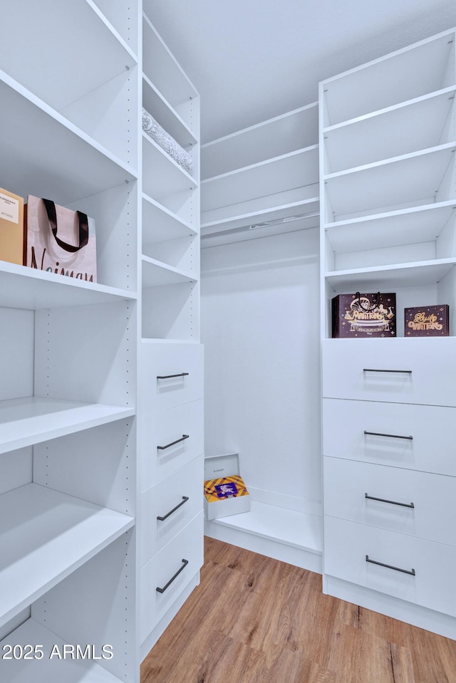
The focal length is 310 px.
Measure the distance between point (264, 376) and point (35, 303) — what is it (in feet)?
4.60

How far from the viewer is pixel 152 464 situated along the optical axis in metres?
1.11

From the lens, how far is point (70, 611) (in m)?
1.07

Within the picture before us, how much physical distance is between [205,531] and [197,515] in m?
0.56

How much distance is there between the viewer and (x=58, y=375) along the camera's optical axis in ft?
3.76

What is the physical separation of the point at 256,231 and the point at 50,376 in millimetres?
1431

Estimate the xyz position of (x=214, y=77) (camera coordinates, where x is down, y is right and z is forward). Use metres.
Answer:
(-1.30, -0.07, 1.52)

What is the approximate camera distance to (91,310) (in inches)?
42.6

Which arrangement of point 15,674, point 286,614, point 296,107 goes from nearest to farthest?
point 15,674 < point 286,614 < point 296,107

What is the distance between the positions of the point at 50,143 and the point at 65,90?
0.48m

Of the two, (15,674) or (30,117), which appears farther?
(15,674)

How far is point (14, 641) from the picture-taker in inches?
41.8

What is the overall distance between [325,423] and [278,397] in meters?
0.58

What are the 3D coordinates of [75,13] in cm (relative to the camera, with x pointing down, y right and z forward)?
(-90, -42, 84)

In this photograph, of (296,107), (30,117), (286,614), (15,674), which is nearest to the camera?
(30,117)

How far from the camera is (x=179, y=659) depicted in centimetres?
112

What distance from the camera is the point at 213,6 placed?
1206 millimetres

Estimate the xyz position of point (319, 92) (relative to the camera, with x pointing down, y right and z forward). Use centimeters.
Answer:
(-120, 44, 148)

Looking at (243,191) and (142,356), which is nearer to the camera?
(142,356)

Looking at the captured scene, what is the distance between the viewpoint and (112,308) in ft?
3.43

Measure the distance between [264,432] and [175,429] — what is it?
960 millimetres

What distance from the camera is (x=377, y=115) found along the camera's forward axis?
4.47 ft

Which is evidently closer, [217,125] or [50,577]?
[50,577]
